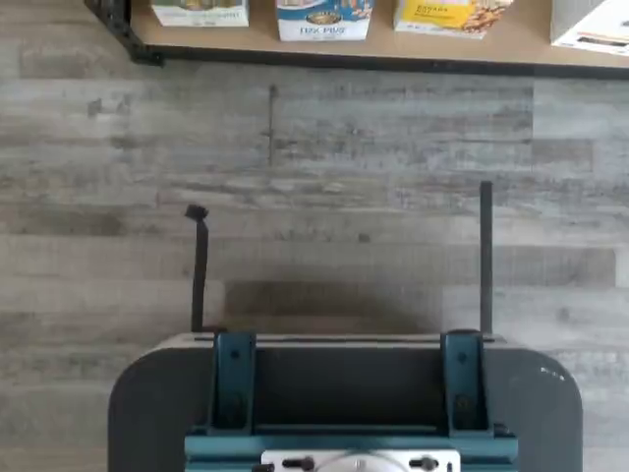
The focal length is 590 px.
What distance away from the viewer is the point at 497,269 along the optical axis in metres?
0.964

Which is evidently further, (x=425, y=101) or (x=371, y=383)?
(x=425, y=101)

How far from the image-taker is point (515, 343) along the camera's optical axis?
66.0cm

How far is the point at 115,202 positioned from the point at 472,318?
1.990ft

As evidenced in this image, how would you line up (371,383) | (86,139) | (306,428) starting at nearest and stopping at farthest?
1. (306,428)
2. (371,383)
3. (86,139)

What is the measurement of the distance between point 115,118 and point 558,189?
724mm

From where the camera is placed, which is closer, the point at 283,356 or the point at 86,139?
the point at 283,356

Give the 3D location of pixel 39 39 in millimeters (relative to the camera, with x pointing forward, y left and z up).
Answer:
(954, 453, 331)

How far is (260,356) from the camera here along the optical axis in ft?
2.077

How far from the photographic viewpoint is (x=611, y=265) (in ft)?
3.177

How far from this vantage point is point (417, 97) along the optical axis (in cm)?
96.1

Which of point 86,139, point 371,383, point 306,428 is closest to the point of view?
point 306,428

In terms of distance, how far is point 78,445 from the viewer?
3.151 ft

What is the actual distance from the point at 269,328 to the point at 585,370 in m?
0.518

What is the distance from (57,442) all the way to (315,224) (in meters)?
0.543

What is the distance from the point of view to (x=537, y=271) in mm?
966

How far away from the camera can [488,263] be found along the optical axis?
96.4 cm

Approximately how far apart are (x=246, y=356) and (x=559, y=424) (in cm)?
34.5

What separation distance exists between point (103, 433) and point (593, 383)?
797mm

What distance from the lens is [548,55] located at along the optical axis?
889 mm

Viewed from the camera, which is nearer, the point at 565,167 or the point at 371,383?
the point at 371,383

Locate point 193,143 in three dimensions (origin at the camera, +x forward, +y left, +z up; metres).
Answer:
(0.957, 0.209, 0.167)

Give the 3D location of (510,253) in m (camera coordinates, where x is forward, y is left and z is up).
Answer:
(0.964, -0.305, -0.010)
